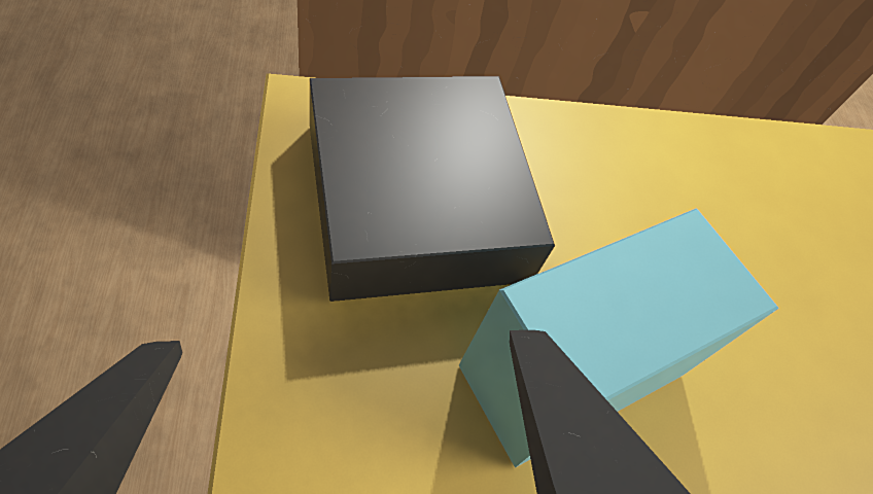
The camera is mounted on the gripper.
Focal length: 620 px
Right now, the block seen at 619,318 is 121 millimeters from the gripper tips.
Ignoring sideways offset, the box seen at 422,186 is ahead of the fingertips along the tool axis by 158 millimeters.
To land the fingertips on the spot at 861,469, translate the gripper 222 millimeters to the right, 143 millimeters down and 98 millimeters forward.
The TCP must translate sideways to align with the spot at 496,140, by 54 millimeters to the right.
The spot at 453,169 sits 173 millimeters from the gripper's fingertips.
